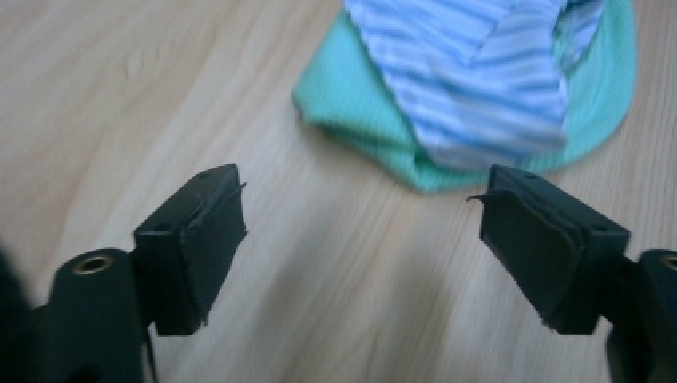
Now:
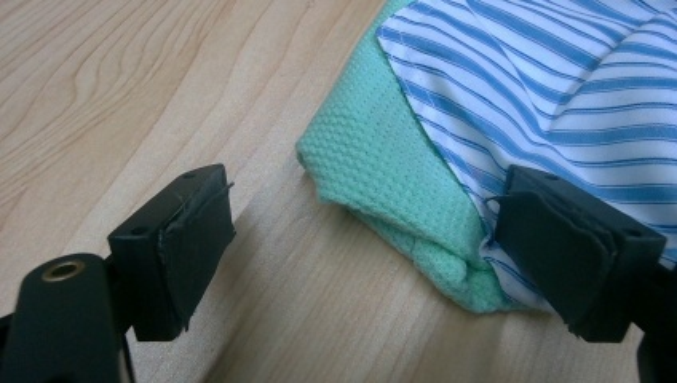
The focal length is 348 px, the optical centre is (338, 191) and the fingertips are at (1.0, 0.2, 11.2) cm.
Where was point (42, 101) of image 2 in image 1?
[103, 79]
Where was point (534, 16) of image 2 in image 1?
out of view
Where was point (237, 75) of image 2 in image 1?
[245, 54]
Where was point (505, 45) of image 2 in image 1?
[429, 18]
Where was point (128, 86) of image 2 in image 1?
[166, 65]
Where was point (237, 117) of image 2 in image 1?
[248, 81]
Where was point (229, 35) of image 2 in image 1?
[237, 28]
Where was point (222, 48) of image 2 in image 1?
[233, 37]
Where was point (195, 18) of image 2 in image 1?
[210, 15]
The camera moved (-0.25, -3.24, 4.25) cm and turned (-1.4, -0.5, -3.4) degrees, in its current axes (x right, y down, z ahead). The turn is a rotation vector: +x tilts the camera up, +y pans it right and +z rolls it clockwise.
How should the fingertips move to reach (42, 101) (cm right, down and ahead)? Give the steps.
Same point in image 1: (103, 79)
Lens distortion: small
Without the rotation = (103, 79) rotated by (1.4, 0.5, 3.4) degrees = (113, 56)
Shift in x = 113 - 42 = 71 px
Pixels from centre = 113 - 338 = -225 px
Depth = (focal length * move right - pixels from centre * move ahead) / shift = (348 * (-0.25) - (-225) * 4.25) / 71 = (-87 - (-956.25)) / 71 = 869.25 / 71 = 12.2 cm
Right of the camera = (x - centre x) * depth / focal length = (42 - 338) * 12.2 / 348 = -10.4 cm
Down from the camera = (y - centre y) * depth / focal length = (101 - 191) * 12.2 / 348 = -3.2 cm
From the fingertips = (right, down, depth) - fingertips = (-10.4, -3.2, 12.2) - (1.0, 0.2, 11.2) = (-11.4, -3.4, 1.0) cm
Would closing now pinch that exact spot? no
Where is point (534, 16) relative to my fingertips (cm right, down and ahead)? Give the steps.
Same point in image 1: out of view, so can't triangulate
Depth by eye ≈ 11.2 cm
Right of the camera = (x - centre x) * depth / focal length = (534 - 338) * 11.2 / 348 = 6.3 cm
Down from the camera = (y - centre y) * depth / focal length = (16 - 191) * 11.2 / 348 = -5.6 cm
From the fingertips = (right, down, depth) - fingertips = (6.3, -5.6, 11.2) - (1.0, 0.2, 11.2) = (5.3, -5.8, 0.0) cm
Would closing now pinch that exact spot? no
